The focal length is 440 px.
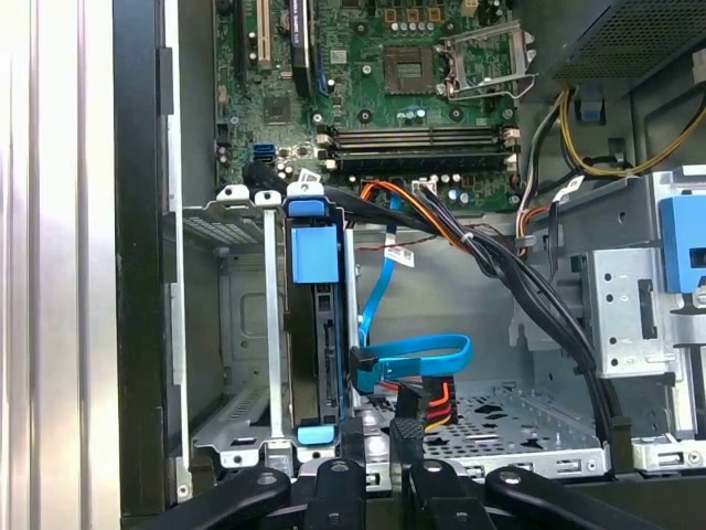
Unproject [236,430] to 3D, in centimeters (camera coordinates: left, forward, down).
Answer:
(6.0, 23.0, 8.4)

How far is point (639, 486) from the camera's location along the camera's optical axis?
0.638 feet

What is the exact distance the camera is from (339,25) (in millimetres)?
363

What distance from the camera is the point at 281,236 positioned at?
215mm

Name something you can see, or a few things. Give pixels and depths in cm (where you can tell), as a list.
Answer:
- flat blue ribbon cable (414,360)
- grey metal drive cage (238,331): 35.8 cm

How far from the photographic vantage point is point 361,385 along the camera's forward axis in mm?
157

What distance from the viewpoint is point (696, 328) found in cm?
20.3

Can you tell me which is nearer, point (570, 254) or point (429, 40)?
point (570, 254)

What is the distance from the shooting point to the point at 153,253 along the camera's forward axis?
0.619 ft

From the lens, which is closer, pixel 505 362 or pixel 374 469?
pixel 374 469

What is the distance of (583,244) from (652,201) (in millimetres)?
66

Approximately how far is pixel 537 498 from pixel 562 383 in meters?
0.243

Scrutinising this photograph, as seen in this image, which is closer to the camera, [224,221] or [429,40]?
[224,221]

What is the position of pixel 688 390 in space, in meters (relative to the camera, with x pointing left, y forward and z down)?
(-0.163, 0.208, 0.057)

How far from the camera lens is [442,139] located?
13.82 inches

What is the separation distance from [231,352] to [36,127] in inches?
10.01

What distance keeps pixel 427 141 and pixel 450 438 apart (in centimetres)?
22.3

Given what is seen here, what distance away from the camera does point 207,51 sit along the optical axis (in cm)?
34.2
